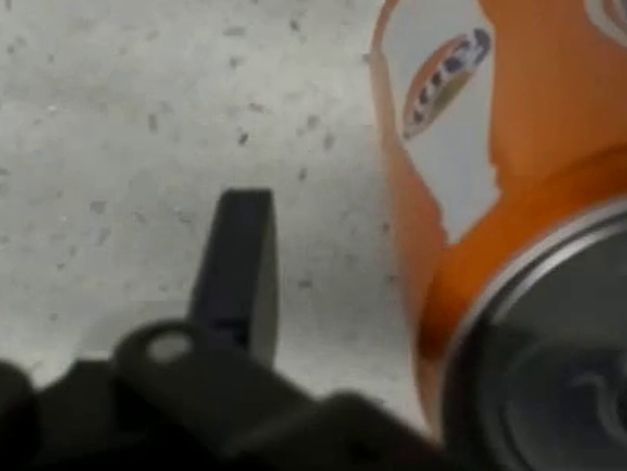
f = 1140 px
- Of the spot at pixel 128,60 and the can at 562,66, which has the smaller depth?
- The can at 562,66.
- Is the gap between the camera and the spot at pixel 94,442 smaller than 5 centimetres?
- Nope.
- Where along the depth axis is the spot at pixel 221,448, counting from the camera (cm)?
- 9.9 centimetres.
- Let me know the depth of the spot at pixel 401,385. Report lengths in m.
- 0.257 metres.
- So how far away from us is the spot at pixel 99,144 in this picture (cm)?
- 22.5 centimetres.
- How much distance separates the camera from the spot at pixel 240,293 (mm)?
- 132 millimetres.
